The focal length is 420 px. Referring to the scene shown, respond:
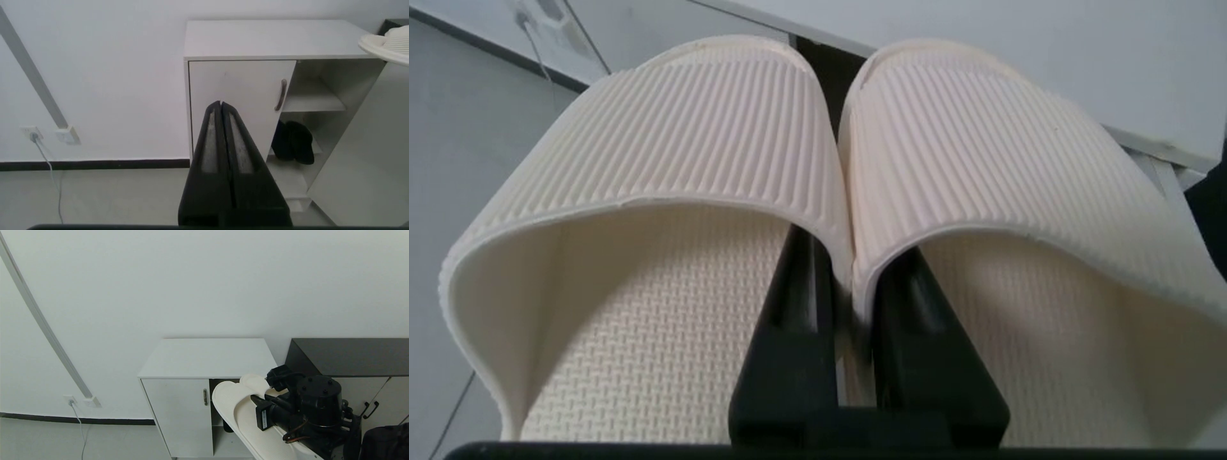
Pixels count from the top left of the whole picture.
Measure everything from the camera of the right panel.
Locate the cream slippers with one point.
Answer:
(703, 166)

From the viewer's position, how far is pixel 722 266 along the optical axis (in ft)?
0.706

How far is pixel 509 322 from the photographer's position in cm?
18.3

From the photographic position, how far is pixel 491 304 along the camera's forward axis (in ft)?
0.571

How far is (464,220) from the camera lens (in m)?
1.178

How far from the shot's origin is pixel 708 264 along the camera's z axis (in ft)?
0.721

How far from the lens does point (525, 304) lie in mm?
189

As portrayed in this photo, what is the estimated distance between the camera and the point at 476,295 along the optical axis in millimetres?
165
